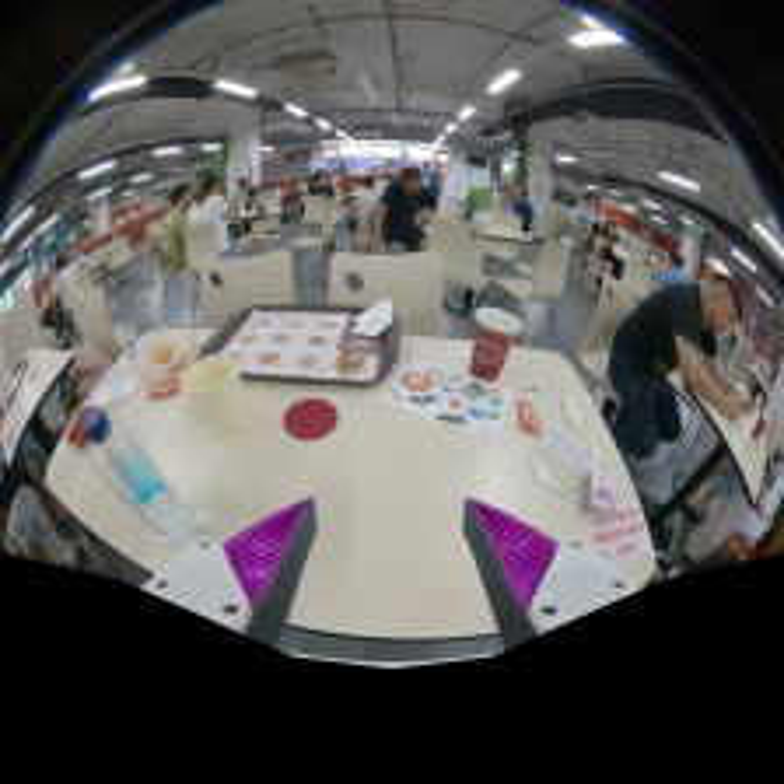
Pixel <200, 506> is 0 centimetres above the table.
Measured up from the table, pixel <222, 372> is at 7 centimetres.
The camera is 36 centimetres above the table.
